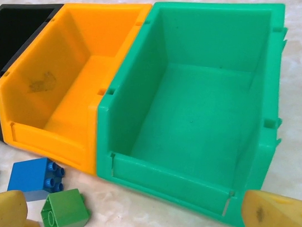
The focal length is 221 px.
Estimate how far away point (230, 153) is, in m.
0.20
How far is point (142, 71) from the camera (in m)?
0.21
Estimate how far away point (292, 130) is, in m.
0.21
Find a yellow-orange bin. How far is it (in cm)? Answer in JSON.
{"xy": [66, 77], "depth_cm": 29.3}
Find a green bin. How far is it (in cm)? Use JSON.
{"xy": [194, 93], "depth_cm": 24.9}
